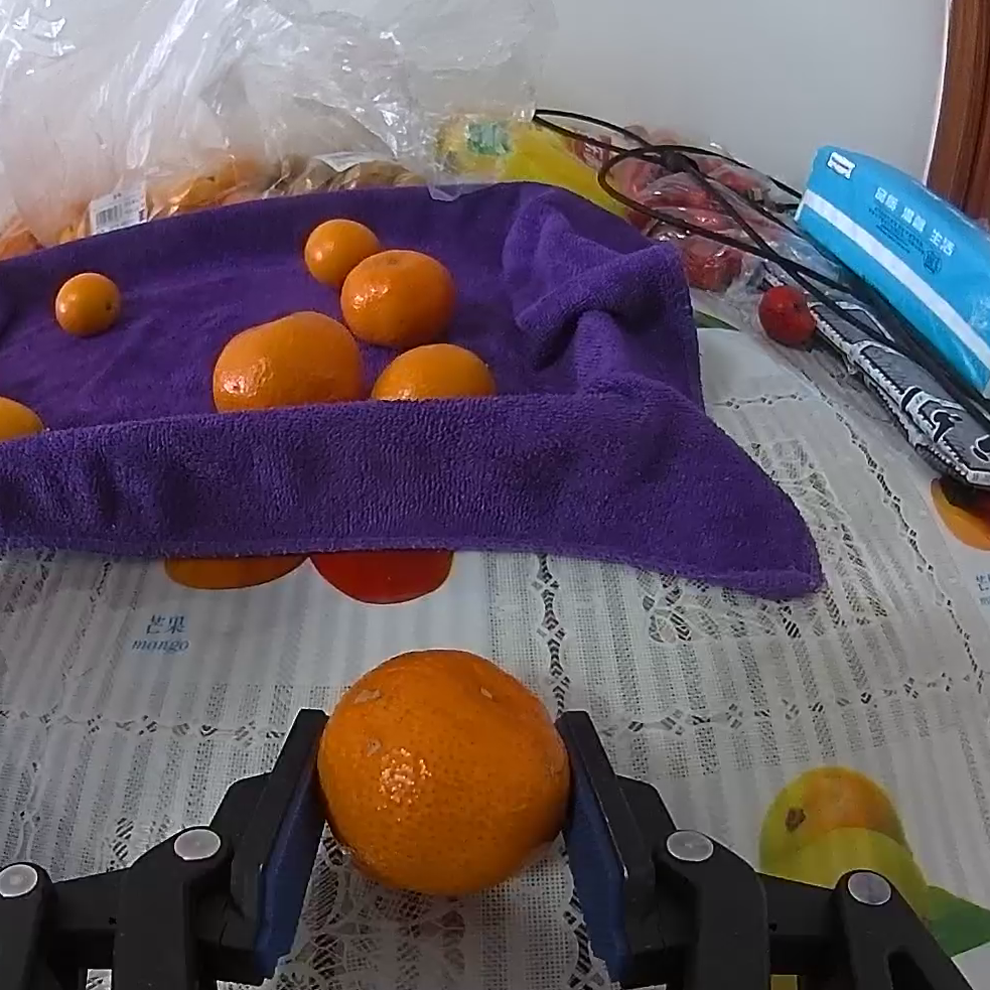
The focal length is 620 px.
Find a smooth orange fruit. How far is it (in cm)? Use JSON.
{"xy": [444, 773], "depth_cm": 8.7}
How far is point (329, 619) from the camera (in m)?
0.148
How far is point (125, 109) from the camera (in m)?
0.253
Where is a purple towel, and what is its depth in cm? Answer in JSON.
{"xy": [595, 450], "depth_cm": 13.9}
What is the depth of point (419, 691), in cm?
9.5
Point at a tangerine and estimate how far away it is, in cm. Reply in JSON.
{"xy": [305, 356], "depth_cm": 15.7}
